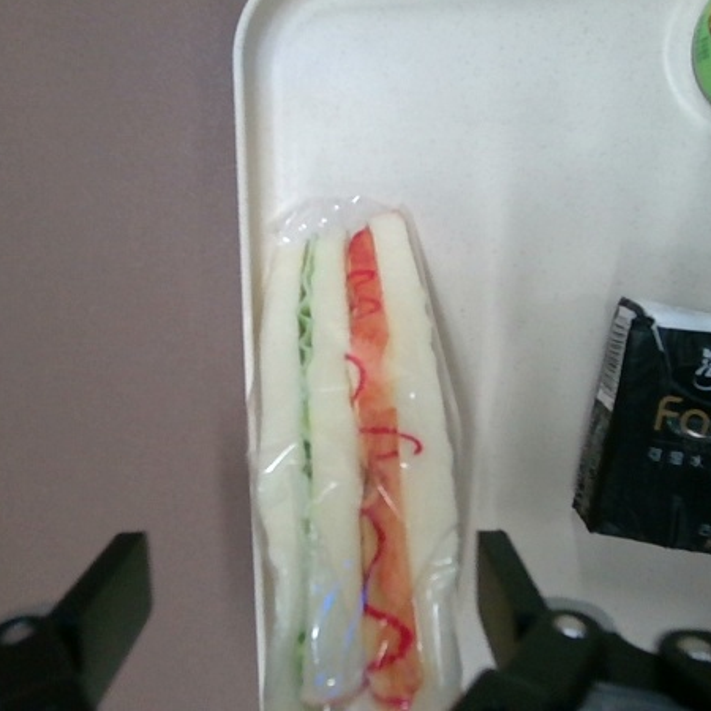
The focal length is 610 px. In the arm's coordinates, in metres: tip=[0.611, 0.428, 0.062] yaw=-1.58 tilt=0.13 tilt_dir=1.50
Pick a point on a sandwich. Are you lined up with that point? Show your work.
Sandwich: at (359, 458)
Going straight down, the gripper lands at: (317, 541)
Offset right in the image ≈ 0.010 m
Offset up in the image ≈ 0.020 m
Image right, in the arm's axes = (cos(yaw), sin(yaw)) = (cos(-1.58), sin(-1.58)) = (-0.009, -1.000)
Image up, in the arm's axes = (-sin(yaw), cos(yaw)) = (1.000, -0.009)
Move = offset right × image right + offset up × image up = 0.010 × (-0.009, -1.000) + 0.020 × (1.000, -0.009) = (0.020, -0.010) m
Target = tip + move = (0.611, 0.428) + (0.020, -0.010) = (0.631, 0.418) m
Length of the move = √(0.020² + (-0.010)²) = 0.022 m
Lined up (within 0.02 m)? 0.022 ≥ 0.02, so no
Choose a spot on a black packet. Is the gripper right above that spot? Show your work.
Black packet: at (688, 425)
Going straight down, the gripper lands at: (317, 541)
Offset right in the image ≈ 0.104 m
Offset up in the image ≈ 0.020 m
Image right, in the arm's axes = (cos(yaw), sin(yaw)) = (cos(-1.58), sin(-1.58)) = (-0.009, -1.000)
Image up, in the arm's axes = (-sin(yaw), cos(yaw)) = (1.000, -0.009)
Move = offset right × image right + offset up × image up = 0.104 × (-0.009, -1.000) + 0.020 × (1.000, -0.009) = (0.019, -0.104) m
Target = tip + move = (0.611, 0.428) + (0.019, -0.104) = (0.630, 0.324) m
Length of the move = √(0.019² + (-0.104)²) = 0.106 m
Lined up (within 0.02 m)? 0.106 ≥ 0.02, so no
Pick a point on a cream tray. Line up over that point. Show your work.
Cream tray: at (507, 142)
Going straight down, the gripper lands at: (317, 541)
Offset right in the image ≈ 0.053 m
Offset up in the image ≈ 0.108 m
Image right, in the arm's axes = (cos(yaw), sin(yaw)) = (cos(-1.58), sin(-1.58)) = (-0.009, -1.000)
Image up, in the arm's axes = (-sin(yaw), cos(yaw)) = (1.000, -0.009)
Move = offset right × image right + offset up × image up = 0.053 × (-0.009, -1.000) + 0.108 × (1.000, -0.009) = (0.108, -0.054) m
Target = tip + move = (0.611, 0.428) + (0.108, -0.054) = (0.719, 0.374) m
Length of the move = √(0.108² + (-0.054)²) = 0.121 m
Lined up before the move (within 0.02 m)? 0.121 ≥ 0.02, so no
